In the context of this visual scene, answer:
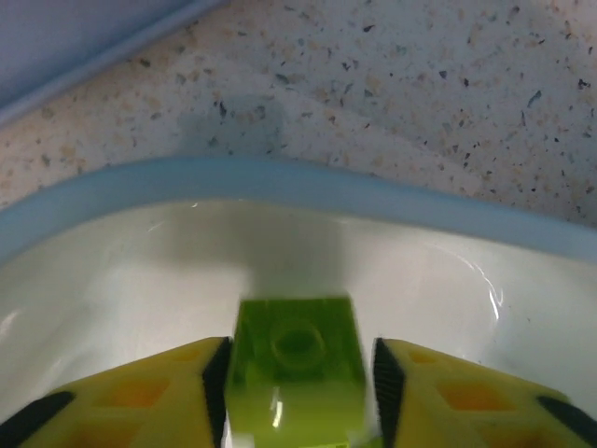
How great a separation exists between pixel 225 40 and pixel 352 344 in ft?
0.293

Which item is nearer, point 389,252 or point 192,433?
point 192,433

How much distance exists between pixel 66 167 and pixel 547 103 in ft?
0.505

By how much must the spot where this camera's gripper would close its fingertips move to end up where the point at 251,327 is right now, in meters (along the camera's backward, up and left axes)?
(-0.001, 0.007, 0.013)

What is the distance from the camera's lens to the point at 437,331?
5.15 inches

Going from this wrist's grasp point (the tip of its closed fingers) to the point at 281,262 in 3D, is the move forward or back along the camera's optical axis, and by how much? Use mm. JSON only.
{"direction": "forward", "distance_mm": 25}

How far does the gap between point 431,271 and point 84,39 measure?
0.123 meters

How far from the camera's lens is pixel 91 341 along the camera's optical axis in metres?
0.113

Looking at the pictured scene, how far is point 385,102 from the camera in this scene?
4.46 inches

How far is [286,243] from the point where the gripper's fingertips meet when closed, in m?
0.037

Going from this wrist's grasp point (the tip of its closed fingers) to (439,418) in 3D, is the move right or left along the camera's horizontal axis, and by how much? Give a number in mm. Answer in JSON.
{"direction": "right", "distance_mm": 21}

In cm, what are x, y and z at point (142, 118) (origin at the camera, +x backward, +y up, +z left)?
(-10.3, 3.0, 4.4)

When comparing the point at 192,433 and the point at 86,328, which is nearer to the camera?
the point at 192,433

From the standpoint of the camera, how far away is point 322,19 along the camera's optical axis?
104 mm

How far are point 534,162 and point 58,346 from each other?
17.0 centimetres

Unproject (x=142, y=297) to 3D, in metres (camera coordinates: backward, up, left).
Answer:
(-0.108, -0.022, 0.047)

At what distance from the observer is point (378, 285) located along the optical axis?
12.3cm

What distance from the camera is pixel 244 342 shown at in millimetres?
91

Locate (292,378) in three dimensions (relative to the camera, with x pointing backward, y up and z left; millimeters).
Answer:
(-84, -36, 1)

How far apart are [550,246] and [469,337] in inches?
3.16

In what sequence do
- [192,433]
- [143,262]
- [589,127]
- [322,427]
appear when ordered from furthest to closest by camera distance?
[589,127]
[143,262]
[322,427]
[192,433]

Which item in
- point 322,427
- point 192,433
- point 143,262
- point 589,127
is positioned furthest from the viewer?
point 589,127

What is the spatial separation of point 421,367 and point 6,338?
0.121m

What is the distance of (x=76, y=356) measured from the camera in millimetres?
114

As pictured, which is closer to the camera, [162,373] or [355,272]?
[162,373]

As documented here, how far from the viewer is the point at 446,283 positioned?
0.406 ft

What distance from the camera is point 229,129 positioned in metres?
0.107
